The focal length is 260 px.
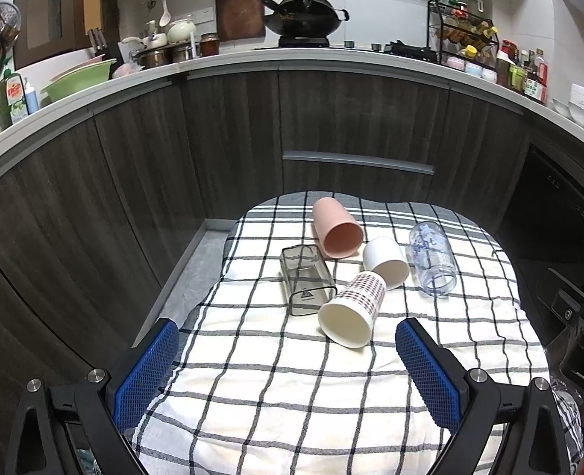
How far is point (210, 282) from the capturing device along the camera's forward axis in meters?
1.017

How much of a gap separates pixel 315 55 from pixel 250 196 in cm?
63.3

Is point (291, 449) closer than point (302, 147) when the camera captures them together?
Yes

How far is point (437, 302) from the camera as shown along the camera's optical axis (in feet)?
1.199

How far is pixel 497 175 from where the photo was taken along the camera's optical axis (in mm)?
812

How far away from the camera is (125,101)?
0.562 meters

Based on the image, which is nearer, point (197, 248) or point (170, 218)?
point (170, 218)

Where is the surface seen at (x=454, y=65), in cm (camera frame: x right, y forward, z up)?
(72.0, 80.9, 76.8)

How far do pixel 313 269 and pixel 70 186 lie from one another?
566mm

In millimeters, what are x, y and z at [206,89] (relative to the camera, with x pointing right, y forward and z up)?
(-308, 814, 543)

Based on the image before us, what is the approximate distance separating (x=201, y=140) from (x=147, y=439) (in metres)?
0.998

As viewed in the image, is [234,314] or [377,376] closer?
[377,376]

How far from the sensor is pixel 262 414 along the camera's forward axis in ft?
0.812

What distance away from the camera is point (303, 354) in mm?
311

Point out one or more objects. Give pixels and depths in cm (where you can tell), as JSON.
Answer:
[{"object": "clear plastic cup", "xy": [433, 257]}, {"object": "smoky square tumbler", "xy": [307, 278], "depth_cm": 38.9}, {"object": "checked cloth", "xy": [290, 383], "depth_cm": 28.0}, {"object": "pink cup", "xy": [336, 234]}, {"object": "white cup", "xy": [386, 261], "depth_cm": 35.3}, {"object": "dotted paper cup", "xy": [352, 311], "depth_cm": 28.7}]

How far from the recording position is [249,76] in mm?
771

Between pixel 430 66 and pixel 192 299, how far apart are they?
1191mm

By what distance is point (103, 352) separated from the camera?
1.789ft
